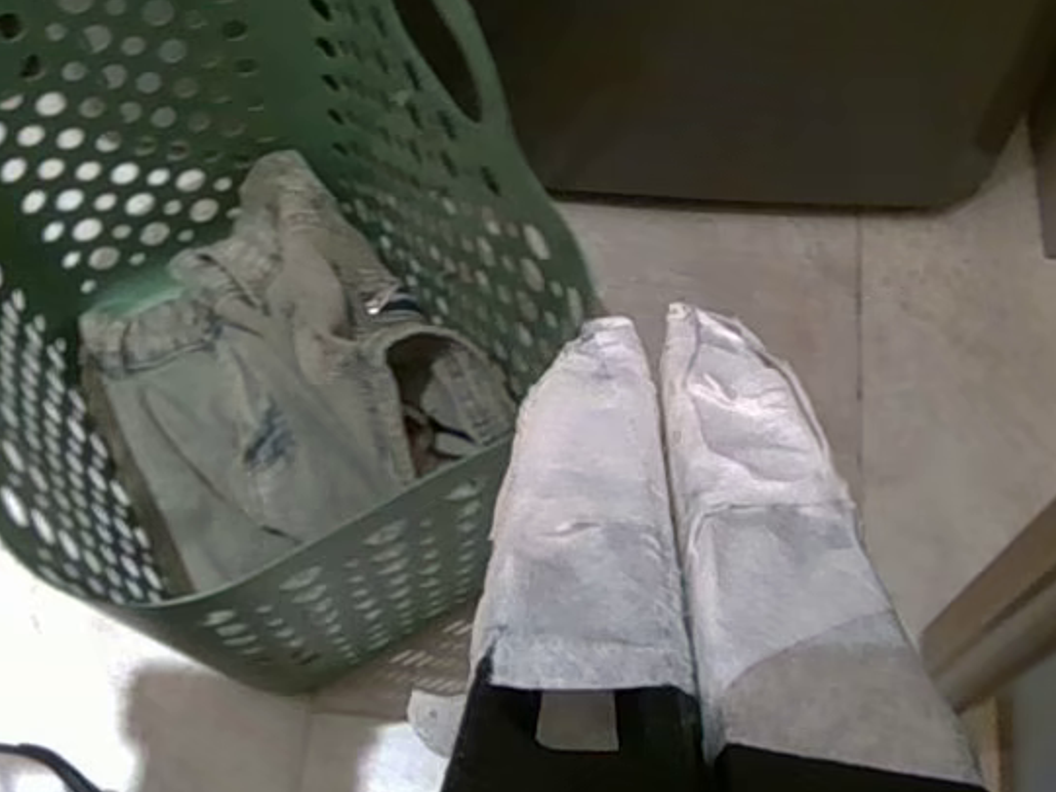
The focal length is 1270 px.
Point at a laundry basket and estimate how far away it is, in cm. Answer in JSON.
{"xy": [141, 26], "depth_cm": 72.8}
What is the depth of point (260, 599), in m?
0.578
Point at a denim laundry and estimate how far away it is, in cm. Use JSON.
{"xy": [280, 383], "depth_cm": 80.4}
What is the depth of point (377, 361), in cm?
75.8
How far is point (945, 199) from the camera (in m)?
0.892
